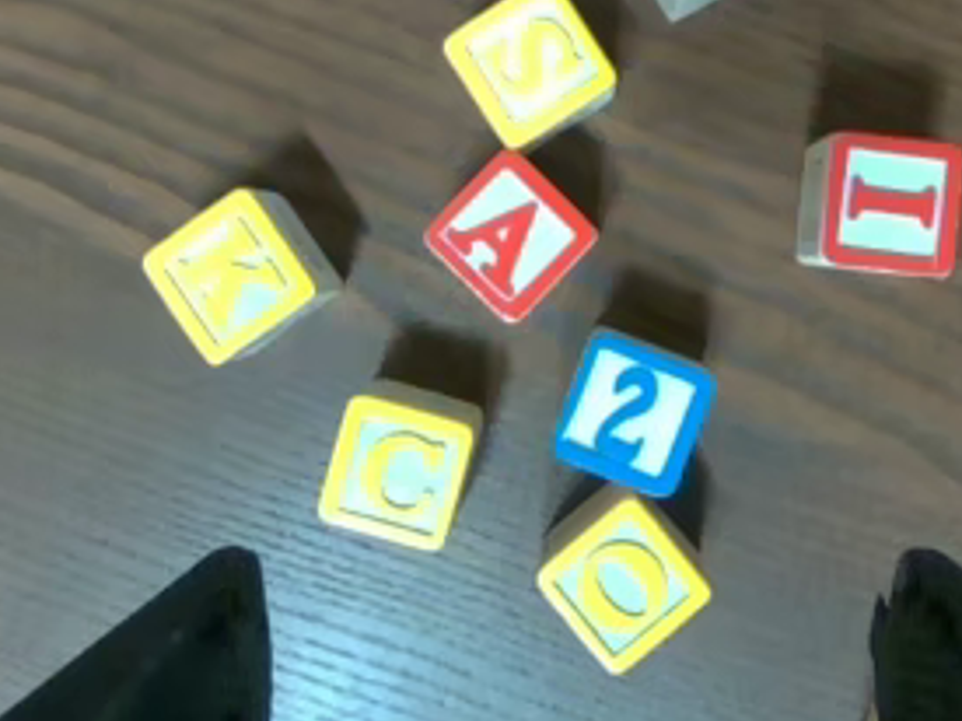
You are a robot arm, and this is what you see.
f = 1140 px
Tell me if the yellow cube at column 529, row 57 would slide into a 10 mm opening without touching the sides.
nope
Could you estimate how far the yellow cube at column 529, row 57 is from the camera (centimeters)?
25.9 cm
